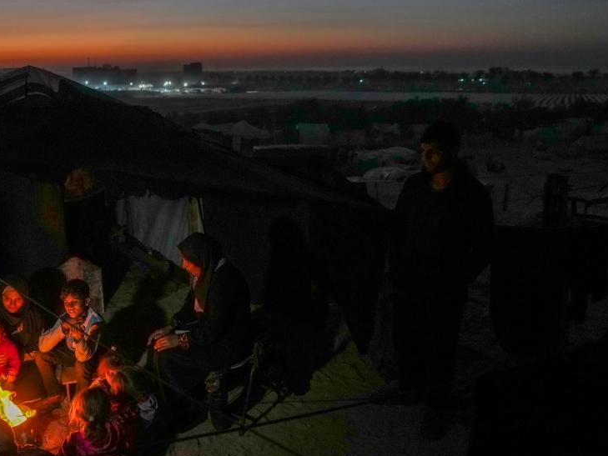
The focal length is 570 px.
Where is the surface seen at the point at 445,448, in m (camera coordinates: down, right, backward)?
(1.86, 1.16, -5.09)

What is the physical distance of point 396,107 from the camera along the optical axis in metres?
53.4

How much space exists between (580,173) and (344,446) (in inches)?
639

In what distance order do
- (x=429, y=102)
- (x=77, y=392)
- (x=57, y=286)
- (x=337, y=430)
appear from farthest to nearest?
(x=429, y=102) > (x=57, y=286) > (x=337, y=430) > (x=77, y=392)

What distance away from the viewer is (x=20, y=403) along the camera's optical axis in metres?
4.28

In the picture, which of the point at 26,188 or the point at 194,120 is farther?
the point at 194,120

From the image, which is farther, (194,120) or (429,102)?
(429,102)

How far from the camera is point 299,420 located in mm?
5347

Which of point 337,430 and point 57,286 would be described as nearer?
point 337,430

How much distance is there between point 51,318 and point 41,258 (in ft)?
4.65

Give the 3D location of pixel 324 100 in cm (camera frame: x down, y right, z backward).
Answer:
(-1782, 268, -8131)

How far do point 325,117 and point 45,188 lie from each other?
42140mm

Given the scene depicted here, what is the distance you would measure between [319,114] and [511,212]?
35289 millimetres

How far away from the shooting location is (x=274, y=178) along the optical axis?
493 centimetres

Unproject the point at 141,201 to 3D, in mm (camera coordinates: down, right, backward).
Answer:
(-413, -2507, -8578)

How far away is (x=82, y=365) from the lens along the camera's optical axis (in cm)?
462

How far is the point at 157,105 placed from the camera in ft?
215

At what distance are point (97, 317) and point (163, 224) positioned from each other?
371cm

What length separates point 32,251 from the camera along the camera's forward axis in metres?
6.49

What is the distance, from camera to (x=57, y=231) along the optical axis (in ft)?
22.1

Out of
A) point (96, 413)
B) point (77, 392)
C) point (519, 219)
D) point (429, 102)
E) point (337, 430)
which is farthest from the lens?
point (429, 102)

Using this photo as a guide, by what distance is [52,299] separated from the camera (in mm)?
6202

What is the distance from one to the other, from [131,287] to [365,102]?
239ft
